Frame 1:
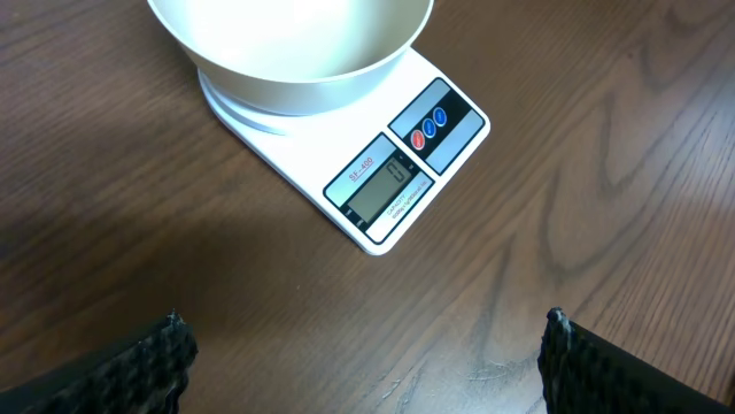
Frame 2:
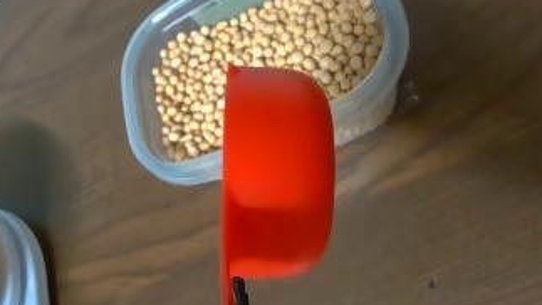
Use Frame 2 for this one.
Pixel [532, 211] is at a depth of 28 centimeters.
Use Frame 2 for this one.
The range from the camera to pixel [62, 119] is 45 centimeters.
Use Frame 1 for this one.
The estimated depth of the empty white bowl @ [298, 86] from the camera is 19 centimeters.
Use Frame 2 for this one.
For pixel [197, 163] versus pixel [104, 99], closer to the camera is pixel [197, 163].
